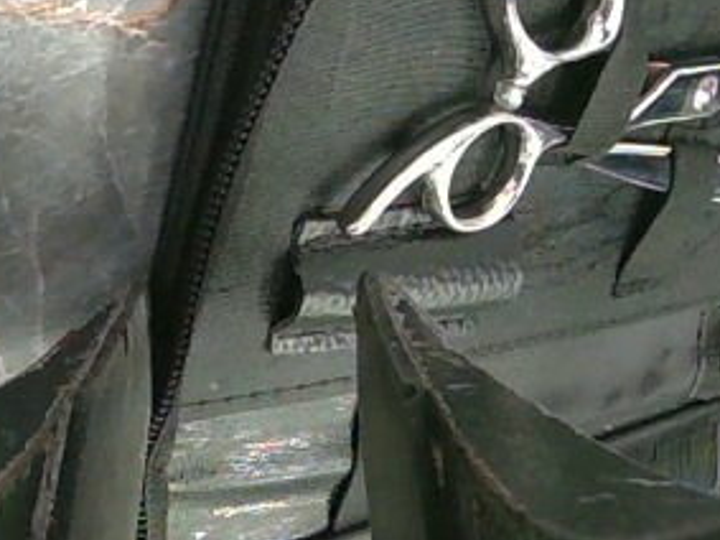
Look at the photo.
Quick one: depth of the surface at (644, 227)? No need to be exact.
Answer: It's 23cm away.
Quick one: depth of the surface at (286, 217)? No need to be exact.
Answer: It's 16cm away.
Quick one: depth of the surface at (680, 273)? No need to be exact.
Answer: It's 26cm away.
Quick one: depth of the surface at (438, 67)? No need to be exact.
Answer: It's 16cm away.
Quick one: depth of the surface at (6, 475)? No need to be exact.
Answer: It's 8cm away.
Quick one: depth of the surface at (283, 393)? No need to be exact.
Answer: It's 18cm away.
